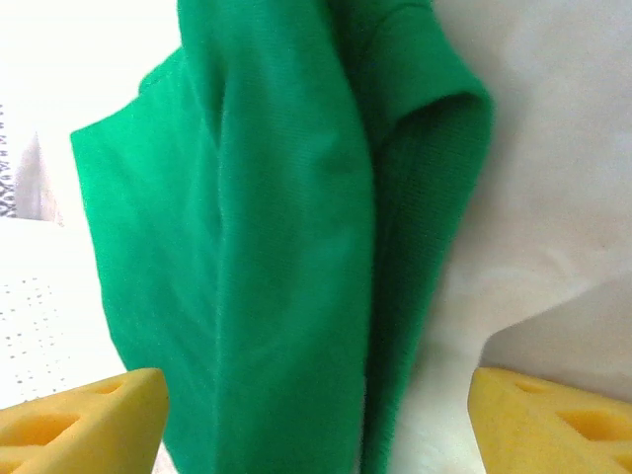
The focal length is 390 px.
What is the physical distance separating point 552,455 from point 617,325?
2.7 centimetres

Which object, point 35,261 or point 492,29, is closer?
point 492,29

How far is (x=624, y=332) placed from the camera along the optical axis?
0.071 meters

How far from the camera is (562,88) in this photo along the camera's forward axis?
2.76 inches

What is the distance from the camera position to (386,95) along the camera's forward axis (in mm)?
90

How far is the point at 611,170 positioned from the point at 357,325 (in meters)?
0.058

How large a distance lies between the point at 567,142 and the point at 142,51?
214mm

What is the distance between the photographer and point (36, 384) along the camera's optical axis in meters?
0.598

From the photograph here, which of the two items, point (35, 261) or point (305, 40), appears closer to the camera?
point (305, 40)

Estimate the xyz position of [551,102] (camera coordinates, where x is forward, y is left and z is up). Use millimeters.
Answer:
(72, -44, 26)

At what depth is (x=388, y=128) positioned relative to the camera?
0.295 ft

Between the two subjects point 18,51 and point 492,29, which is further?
point 18,51

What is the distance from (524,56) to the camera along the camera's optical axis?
0.074 metres

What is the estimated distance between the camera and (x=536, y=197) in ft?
0.253

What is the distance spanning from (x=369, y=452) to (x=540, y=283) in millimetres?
72

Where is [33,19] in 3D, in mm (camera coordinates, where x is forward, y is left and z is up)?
(401, 295, 231)

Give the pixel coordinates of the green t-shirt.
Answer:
(267, 257)

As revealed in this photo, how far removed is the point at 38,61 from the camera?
1.401ft
